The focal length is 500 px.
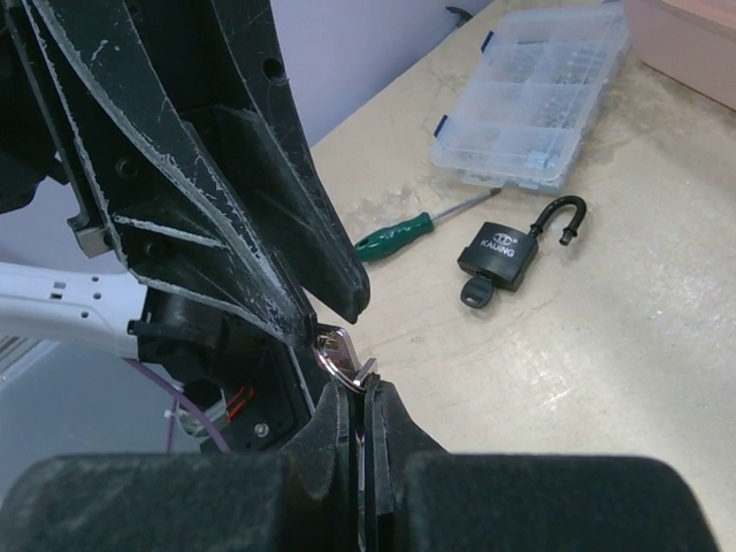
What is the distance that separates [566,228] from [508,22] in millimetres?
265

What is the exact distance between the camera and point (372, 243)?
1.683 ft

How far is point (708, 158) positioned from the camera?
1.342 ft

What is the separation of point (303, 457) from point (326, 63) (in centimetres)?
65.1

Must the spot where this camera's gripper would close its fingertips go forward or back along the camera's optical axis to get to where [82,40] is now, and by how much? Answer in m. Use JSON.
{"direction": "back", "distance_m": 0.018}

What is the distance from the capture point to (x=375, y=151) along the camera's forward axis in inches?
24.35

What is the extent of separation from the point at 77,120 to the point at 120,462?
0.481 ft

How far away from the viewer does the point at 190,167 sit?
137 millimetres

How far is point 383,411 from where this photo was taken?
0.333ft

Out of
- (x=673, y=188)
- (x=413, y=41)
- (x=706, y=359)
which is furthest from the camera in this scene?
(x=413, y=41)

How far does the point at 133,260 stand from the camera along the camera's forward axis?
172 millimetres

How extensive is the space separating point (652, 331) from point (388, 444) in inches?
13.96

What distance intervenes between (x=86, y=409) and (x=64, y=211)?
0.27 m

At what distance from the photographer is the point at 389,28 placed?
65.1 cm

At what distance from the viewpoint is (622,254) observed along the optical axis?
0.41 meters

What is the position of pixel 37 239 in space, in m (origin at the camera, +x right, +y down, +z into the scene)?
(-0.444, -0.049, 0.667)

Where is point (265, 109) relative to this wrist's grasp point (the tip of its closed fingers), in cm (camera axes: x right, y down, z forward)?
(-3.0, -7.9, 0.7)

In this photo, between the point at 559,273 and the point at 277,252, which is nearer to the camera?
the point at 277,252

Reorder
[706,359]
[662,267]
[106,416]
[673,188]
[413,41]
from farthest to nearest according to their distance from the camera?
[413,41] > [106,416] > [673,188] > [662,267] > [706,359]

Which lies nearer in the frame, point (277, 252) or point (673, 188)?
point (277, 252)

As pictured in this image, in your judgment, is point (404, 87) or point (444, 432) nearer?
point (444, 432)

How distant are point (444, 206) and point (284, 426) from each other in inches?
10.73

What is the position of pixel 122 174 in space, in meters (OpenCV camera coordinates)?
(-0.078, -0.032, 0.159)

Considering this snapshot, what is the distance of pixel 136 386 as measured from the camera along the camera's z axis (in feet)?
2.04

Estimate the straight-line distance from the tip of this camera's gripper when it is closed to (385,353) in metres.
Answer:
0.33

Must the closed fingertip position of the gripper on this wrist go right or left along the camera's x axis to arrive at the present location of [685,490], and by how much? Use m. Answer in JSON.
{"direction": "right", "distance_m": 0.022}

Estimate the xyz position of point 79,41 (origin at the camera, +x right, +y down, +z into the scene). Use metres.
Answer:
(-0.075, -0.061, 0.130)
